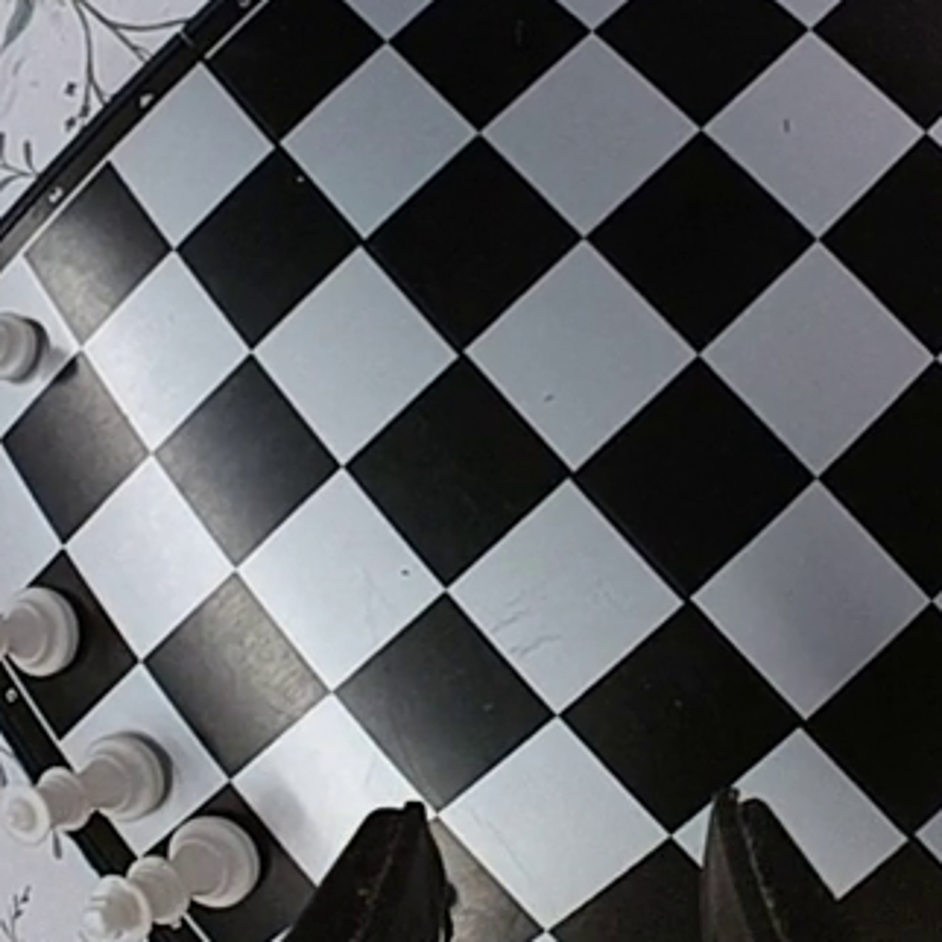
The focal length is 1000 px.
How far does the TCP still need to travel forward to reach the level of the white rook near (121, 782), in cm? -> 5.9 centimeters from the fingertips.
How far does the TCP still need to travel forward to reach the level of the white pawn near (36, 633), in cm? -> 7.9 centimeters from the fingertips.
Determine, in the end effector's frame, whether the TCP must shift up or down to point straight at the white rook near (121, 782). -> In the gripper frame, the vertical direction toward the white rook near (121, 782) is down.
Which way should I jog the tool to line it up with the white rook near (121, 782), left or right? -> Confirmed: left.
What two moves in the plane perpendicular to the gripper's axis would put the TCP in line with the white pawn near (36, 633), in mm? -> Move the gripper 110 millimeters to the left and 48 millimeters down.
